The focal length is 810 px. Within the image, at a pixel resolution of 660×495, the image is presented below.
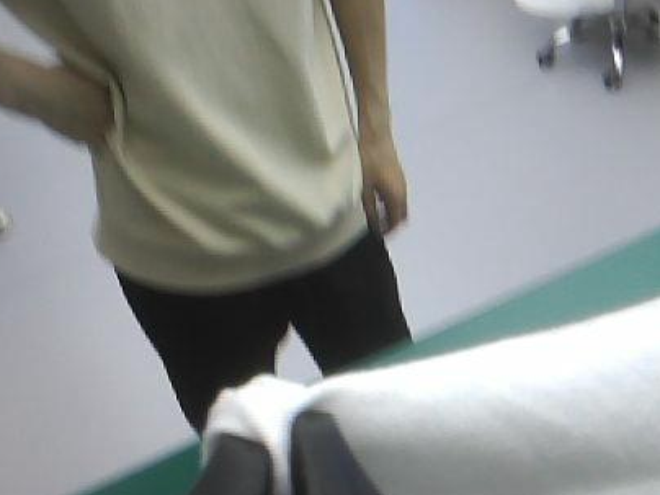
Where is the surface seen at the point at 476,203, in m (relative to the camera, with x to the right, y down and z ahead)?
(0.418, -0.127, 2.356)

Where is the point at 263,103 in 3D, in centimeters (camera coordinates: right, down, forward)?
(-7.3, -16.0, 89.4)

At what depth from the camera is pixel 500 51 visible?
122.73 inches

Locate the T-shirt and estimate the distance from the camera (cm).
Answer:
(582, 428), 13.5 cm

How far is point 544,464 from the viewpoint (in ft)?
0.44

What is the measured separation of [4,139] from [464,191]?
2035 millimetres

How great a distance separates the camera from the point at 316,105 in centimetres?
93.0

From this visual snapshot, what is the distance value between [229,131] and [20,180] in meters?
2.47

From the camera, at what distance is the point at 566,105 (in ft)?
9.01

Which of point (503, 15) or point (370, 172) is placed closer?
point (370, 172)

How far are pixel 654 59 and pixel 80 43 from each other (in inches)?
100.70

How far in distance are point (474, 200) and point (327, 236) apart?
143.9cm

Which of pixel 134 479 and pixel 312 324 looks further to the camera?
pixel 312 324

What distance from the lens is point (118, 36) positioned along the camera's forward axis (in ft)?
2.57

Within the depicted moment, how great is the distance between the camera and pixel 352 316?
1.10m

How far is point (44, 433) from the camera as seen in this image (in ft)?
6.50

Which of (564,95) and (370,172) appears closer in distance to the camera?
(370,172)

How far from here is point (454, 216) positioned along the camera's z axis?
231.7cm
